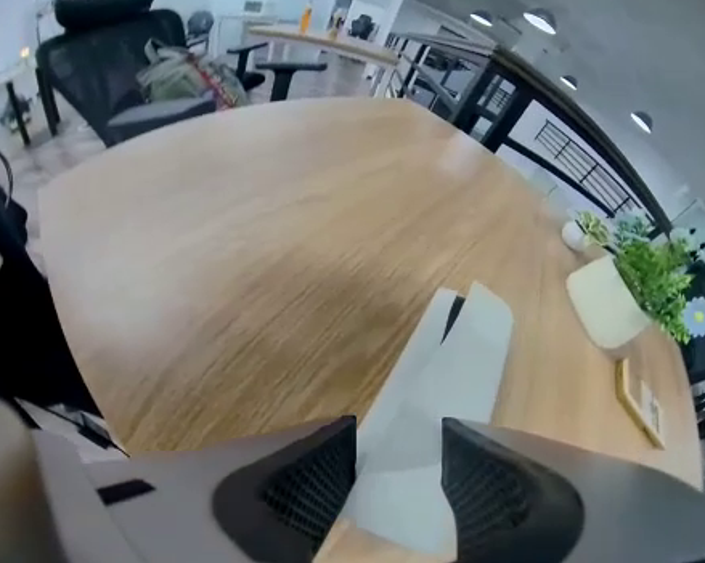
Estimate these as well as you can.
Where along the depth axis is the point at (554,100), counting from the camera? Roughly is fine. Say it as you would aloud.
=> Five hundred one millimetres
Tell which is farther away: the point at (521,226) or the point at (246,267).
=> The point at (521,226)
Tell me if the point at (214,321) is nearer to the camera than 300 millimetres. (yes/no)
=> Yes
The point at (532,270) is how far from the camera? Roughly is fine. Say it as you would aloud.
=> Two hundred sixty-four millimetres
